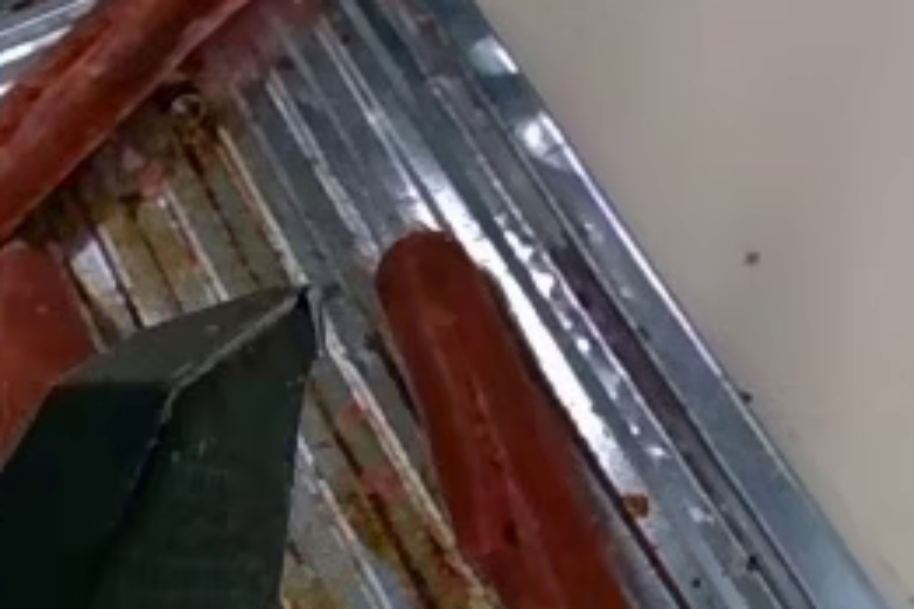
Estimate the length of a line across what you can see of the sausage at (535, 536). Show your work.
Real size ~ 1.8 cm
Endpoints: (471, 562), (594, 513)
Size in pixels = sqrt((594 - 471)**2 + (562 - 513)**2) = 132 px
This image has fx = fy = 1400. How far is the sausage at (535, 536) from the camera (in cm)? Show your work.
Distance = focal length * real size / size in pixels = 1400 * 1.8 / 132 = 19.1 cm
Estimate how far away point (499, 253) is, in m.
0.220
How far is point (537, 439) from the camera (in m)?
0.198
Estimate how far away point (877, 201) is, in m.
0.243
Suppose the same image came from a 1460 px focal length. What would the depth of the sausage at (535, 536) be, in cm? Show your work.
Distance = focal length * real size / size in pixels = 1460 * 1.8 / 132 = 19.9 cm
